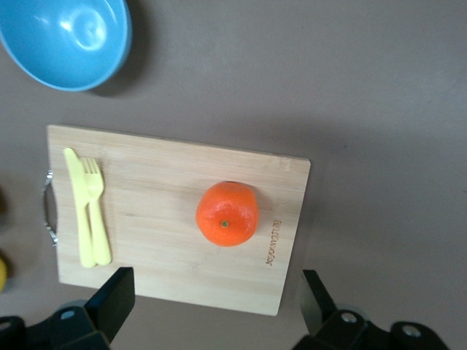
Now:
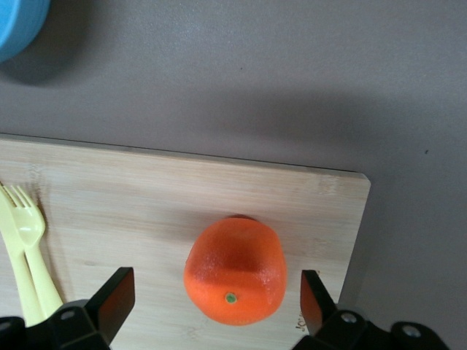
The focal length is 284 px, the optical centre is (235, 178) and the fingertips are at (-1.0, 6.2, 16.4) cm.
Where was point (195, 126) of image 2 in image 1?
[205, 126]
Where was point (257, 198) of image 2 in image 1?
[242, 171]
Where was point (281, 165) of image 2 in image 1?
[257, 151]
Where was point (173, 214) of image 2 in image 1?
[188, 181]
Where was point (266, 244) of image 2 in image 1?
[246, 196]
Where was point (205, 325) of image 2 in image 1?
[205, 261]
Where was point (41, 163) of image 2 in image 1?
[107, 145]
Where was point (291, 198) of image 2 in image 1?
[263, 171]
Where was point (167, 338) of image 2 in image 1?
[177, 272]
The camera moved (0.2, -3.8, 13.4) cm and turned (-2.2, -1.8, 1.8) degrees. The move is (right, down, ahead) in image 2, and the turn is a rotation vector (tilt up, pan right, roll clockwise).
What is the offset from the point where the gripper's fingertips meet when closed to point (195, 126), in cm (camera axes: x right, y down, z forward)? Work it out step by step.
Same point in image 1: (205, 126)
Lens distortion: small
With the camera's turn undone = (205, 126) rotated by (2.2, 1.8, -1.8) degrees = (212, 116)
Shift in x = 212 - 195 = 17 px
Pixels from centre = 212 - 235 = -23 px
Depth = (focal length · move right - pixels from centre · move ahead) / shift = (284 · 0.2 - (-23) · 13.4) / 17 = (56.8 - (-308.2)) / 17 = 365 / 17 = 21.5 cm
Right of the camera = (x - centre x) · depth / focal length = (195 - 235) · 21.5 / 284 = -3.0 cm
Down from the camera = (y - centre y) · depth / focal length = (126 - 178) · 21.5 / 284 = -3.9 cm
From the fingertips = (right, down, depth) - fingertips = (-3.0, -3.9, 21.5) - (-1.0, 6.2, 16.4) = (-2.0, -10.1, 5.1) cm
Would closing now pinch that exact spot? no
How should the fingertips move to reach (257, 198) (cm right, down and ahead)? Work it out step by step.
Same point in image 1: (242, 171)
Lens distortion: small
With the camera's turn undone = (242, 171) rotated by (2.2, 1.8, -1.8) degrees = (251, 160)
Shift in y = 160 - 198 = -38 px
Pixels from centre = 160 - 178 = -18 px
Depth = (focal length · move down - pixels from centre · move ahead) / shift = (284 · (-3.8) - (-18) · 13.4) / (-38) = (-1079.2 - (-241.2)) / (-38) = -838 / (-38) = 22.1 cm
Right of the camera = (x - centre x) · depth / focal length = (257 - 235) · 22.1 / 284 = 1.7 cm
Down from the camera = (y - centre y) · depth / focal length = (198 - 178) · 22.1 / 284 = 1.6 cm
From the fingertips = (right, down, depth) - fingertips = (1.7, 1.6, 22.1) - (-1.0, 6.2, 16.4) = (2.7, -4.6, 5.7) cm
Would closing now pinch that exact spot? no
